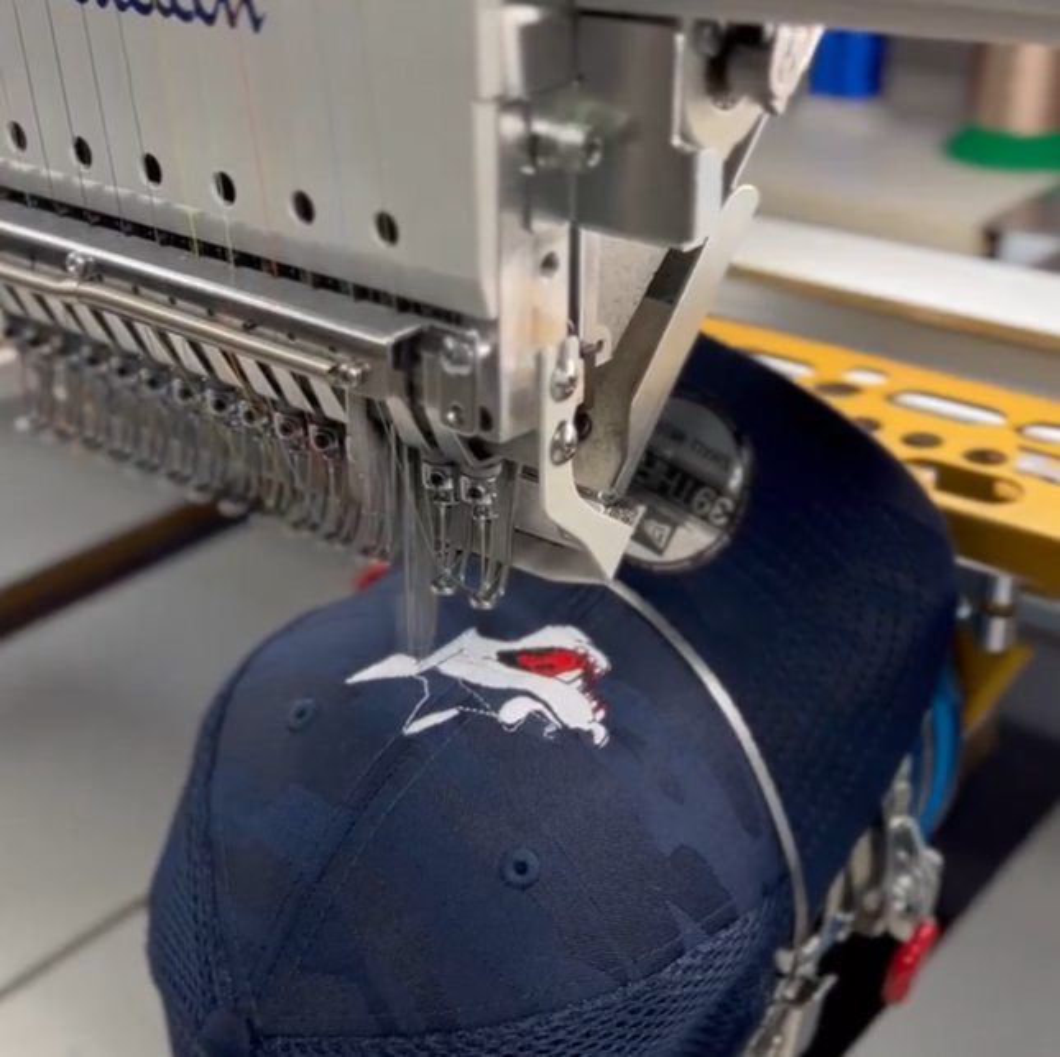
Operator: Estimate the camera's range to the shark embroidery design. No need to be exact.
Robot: Roughly 59 cm.
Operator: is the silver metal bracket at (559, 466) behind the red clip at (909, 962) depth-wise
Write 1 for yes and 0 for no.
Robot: 0
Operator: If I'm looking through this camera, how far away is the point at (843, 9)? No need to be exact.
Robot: Roughly 48 cm.
